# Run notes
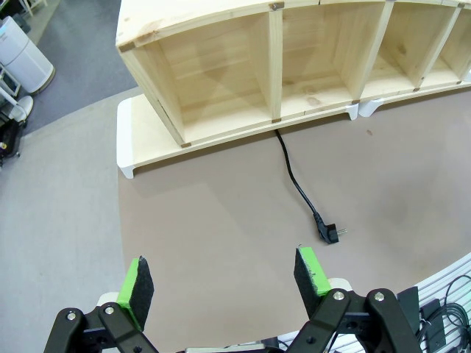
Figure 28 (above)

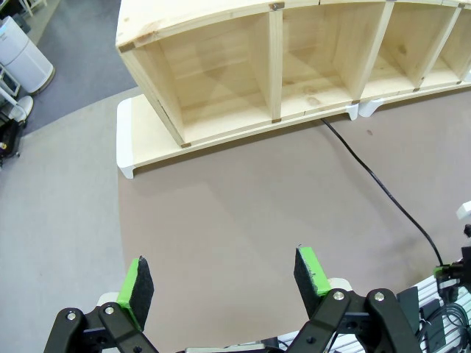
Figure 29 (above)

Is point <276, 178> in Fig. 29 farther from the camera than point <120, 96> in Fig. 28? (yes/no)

No.

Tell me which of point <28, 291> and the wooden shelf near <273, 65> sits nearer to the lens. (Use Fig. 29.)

wooden shelf near <273, 65>

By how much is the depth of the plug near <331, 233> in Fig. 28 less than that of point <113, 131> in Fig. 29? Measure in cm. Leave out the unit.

55.9

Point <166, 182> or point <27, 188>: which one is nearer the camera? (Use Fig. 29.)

point <166, 182>

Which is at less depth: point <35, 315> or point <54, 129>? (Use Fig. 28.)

point <35, 315>

